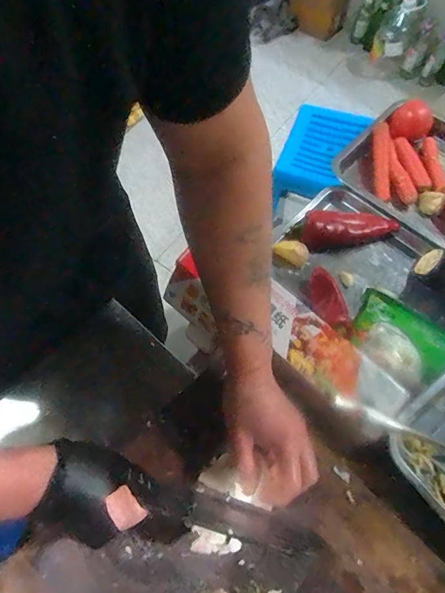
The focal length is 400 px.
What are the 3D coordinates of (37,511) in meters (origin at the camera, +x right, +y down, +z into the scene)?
(-0.225, 0.262, 0.478)

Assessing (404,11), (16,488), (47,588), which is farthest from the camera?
(404,11)

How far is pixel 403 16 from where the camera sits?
163.1 centimetres

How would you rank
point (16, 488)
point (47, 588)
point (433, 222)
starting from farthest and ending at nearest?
point (433, 222)
point (47, 588)
point (16, 488)

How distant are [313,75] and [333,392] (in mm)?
1940

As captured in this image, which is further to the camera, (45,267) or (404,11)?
(404,11)

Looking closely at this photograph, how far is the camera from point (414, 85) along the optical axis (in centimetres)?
179.5

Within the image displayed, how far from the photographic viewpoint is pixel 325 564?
452mm

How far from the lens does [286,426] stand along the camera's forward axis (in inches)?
17.16

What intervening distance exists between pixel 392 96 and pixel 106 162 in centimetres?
183.3

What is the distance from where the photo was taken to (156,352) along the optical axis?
1.882 feet

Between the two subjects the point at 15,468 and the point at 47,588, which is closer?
the point at 15,468

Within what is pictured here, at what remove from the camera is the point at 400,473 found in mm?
493

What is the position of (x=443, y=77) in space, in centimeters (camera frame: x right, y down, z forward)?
(95.0, -94.1, 175.9)

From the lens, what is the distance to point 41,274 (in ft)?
1.89

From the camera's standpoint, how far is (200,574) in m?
0.45

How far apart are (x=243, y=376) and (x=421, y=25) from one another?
6.221 feet

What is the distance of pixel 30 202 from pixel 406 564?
0.65 meters

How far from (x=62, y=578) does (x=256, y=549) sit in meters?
0.22

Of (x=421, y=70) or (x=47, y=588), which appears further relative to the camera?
(x=421, y=70)

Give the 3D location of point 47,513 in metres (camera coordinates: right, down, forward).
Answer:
(-0.212, 0.262, 0.477)

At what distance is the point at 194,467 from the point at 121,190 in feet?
1.31

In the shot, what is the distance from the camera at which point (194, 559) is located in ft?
1.50
